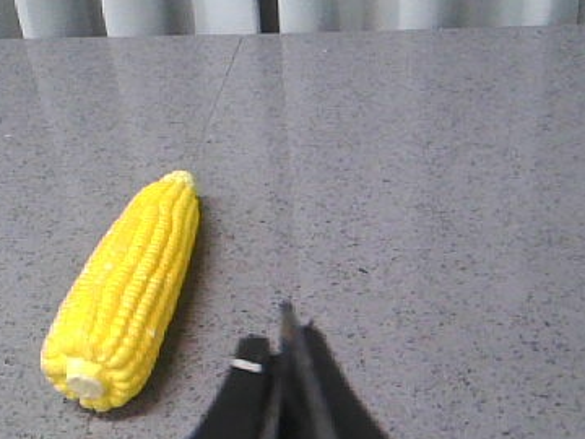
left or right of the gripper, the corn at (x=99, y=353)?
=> Left, no doubt.
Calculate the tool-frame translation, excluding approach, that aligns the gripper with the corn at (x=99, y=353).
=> It's 7.9 cm left and 12.5 cm down in the gripper's frame.
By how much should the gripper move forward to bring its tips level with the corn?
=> Approx. 20.4 cm.
